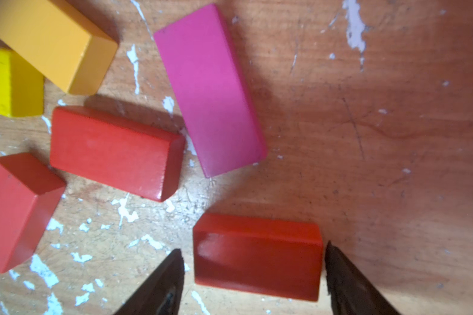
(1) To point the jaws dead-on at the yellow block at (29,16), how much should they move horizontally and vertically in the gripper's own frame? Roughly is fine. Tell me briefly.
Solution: 0.10 m left and 0.09 m up, then it's aligned.
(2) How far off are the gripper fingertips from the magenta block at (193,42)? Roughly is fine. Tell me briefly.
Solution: Around 0.09 m to the magenta block at (193,42).
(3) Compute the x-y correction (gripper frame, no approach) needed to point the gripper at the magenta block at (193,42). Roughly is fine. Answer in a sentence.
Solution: To center the magenta block at (193,42) on the tool axis, the gripper moves 0.03 m left and 0.09 m up.
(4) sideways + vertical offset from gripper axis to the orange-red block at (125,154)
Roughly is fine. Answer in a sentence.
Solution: The sideways and vertical offset from the gripper's axis to the orange-red block at (125,154) is 0.06 m left and 0.04 m up.
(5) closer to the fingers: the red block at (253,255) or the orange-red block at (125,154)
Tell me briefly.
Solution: The red block.
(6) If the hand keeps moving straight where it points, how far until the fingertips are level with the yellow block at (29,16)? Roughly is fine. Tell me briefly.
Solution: Around 0.04 m to go.
